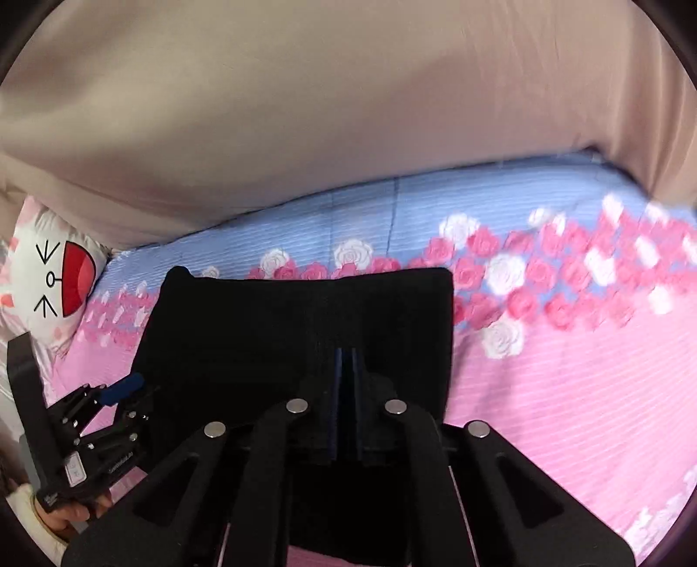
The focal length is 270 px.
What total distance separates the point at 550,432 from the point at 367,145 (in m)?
0.263

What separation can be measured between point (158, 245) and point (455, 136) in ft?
1.491

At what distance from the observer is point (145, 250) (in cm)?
37.7

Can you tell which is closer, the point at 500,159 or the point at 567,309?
the point at 567,309

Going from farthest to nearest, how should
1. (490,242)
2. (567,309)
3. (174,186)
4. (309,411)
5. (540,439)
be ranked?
(174,186) → (490,242) → (567,309) → (540,439) → (309,411)

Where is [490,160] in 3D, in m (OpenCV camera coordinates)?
(0.144, -0.129, 0.224)

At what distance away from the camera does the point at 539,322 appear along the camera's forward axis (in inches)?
6.04

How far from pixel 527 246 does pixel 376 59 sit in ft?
0.601

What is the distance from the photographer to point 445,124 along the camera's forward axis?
0.186 meters

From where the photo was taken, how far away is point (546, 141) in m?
0.181

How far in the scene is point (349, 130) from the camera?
201mm

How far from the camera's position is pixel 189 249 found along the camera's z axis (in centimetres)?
34.6

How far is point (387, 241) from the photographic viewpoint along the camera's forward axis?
24.0 cm

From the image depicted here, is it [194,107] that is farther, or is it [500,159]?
[500,159]

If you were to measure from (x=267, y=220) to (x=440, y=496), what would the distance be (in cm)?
33.0

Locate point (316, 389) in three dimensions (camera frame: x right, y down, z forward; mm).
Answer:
(-11, 37, 94)

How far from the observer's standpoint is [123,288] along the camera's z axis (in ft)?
1.097
